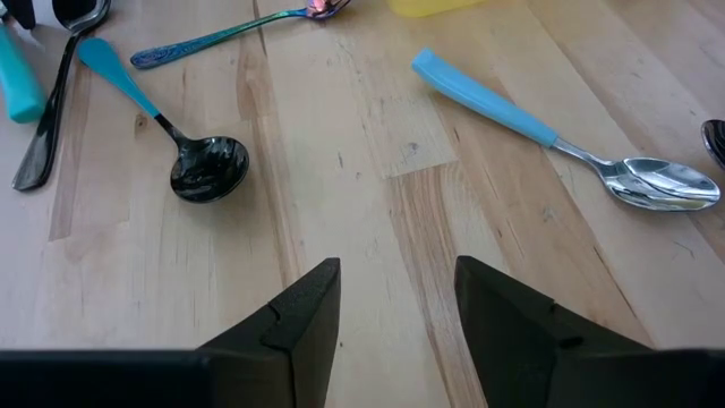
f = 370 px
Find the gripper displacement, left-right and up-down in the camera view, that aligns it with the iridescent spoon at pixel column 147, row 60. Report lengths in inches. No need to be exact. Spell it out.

Left: six inches; up: three inches.

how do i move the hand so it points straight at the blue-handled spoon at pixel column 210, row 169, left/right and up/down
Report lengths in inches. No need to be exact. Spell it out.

Left: three inches; up: zero inches.

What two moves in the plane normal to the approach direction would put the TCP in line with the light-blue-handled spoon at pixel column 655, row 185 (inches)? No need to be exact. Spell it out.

Right: five inches; up: zero inches.

